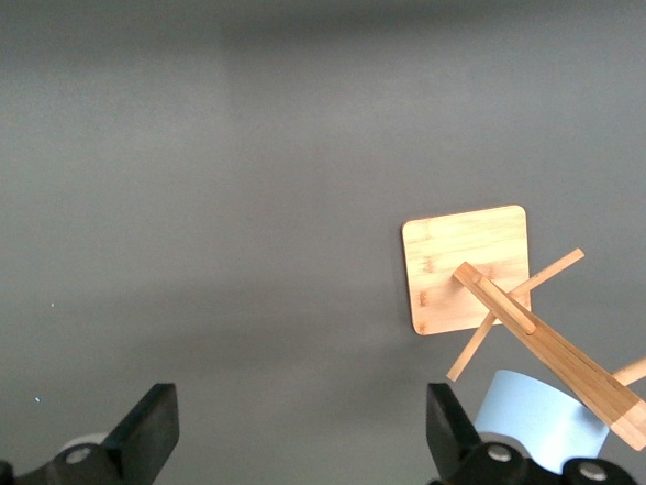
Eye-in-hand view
Q: Camera distance of the cup near 533,417?
A: Approximately 27.6 cm.
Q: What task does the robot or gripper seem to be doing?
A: Probably hanging a cup on a rack
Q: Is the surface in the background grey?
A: Yes, it is grey.
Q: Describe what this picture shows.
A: A wooden stand with a square base and several pegs rises from a grey surface, with a pale blue cup-like object near it and black gripper fingers at the bottom edge.
Q: If you measured from the camera, would the spot at pixel 480,337 or the spot at pixel 525,105 be closer?
A: It's the spot at pixel 480,337.
